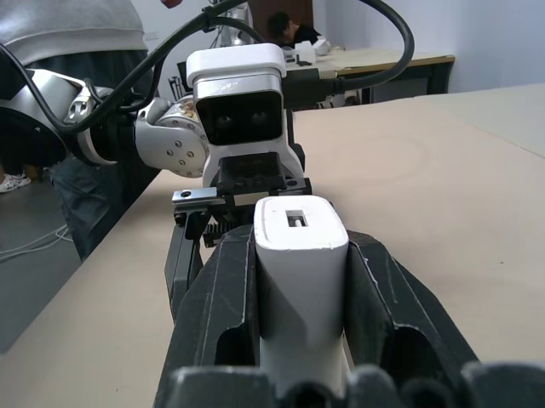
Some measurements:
Query: The surface at <89, 64> or the surface at <235, 190>, which one's closer?
Result: surface at <235, 190>
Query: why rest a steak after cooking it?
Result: Resting lets the juices settle so fewer run out when it's cut.
Query: farther from camera: the point at <300, 256> or the surface at <300, 86>?
Result: surface at <300, 86>
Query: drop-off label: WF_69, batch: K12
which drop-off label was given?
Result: The drop-off label is WF_69.
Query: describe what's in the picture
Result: A black gripper holds a white block-shaped object with a small port on its end, with another robot arm and a light-coloured table behind it.
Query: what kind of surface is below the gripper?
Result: A light beige tabletop.
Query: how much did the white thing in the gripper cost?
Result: Can't tell its price from a photo.
Query: I need to know: is the surface at <157, 184> nearer the camera than the surface at <43, 155> is? (yes/no)
Result: No
